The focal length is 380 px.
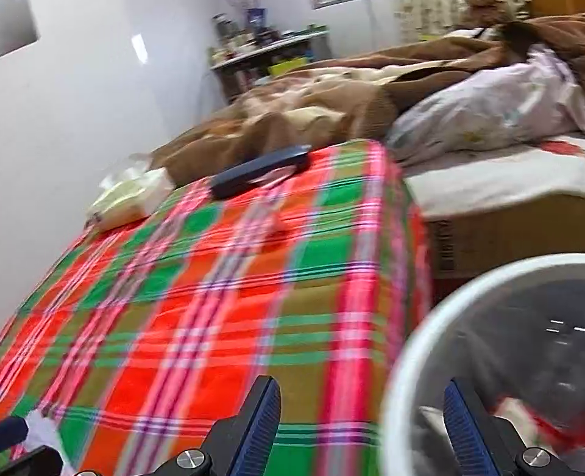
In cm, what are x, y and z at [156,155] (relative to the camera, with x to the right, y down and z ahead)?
(-35.1, -21.5, 90.3)

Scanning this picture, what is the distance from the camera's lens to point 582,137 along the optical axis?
60.9 centimetres

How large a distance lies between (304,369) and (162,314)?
0.168m

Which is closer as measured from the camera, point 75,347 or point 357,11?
point 75,347

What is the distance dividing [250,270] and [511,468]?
0.285 metres

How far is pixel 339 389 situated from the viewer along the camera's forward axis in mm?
197

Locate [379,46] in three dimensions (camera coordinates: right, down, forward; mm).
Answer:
(560, -1397, 2401)

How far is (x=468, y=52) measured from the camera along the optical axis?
123.0 centimetres

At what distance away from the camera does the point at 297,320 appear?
257mm

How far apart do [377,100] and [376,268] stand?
0.461 m

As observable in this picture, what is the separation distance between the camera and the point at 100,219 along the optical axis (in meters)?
0.590

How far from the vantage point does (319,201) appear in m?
0.405

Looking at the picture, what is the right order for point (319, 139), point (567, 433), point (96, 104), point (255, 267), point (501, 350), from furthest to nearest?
point (96, 104), point (319, 139), point (255, 267), point (501, 350), point (567, 433)

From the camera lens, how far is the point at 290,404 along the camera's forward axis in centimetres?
20.0

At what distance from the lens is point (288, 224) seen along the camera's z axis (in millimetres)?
386

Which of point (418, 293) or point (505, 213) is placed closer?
point (418, 293)

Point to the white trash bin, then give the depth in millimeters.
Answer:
(410, 353), 192 millimeters

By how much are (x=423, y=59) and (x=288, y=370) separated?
4.893ft
